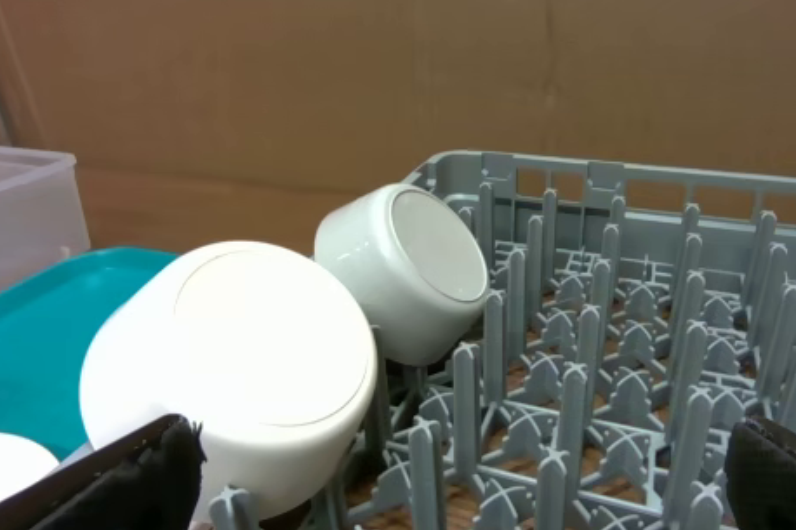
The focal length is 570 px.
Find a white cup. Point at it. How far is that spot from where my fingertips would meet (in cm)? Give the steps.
Where the fingertips would meet: at (461, 446), depth ~ 9.5 cm
White cup: at (233, 348), depth ~ 21.4 cm
Ahead = object depth - fingertip depth = 21.4 - 9.5 = 11.9 cm
Right of the fingertips ~ -8.7 cm
Down from the fingertips ~ 0.7 cm
Distance = sqrt(ahead**2 + right**2 + down**2) = sqrt(11.9**2 + (-8.7)**2 + 0.7**2) = 14.8 cm
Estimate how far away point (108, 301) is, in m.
0.483
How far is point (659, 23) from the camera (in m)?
0.524
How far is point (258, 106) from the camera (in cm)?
71.1
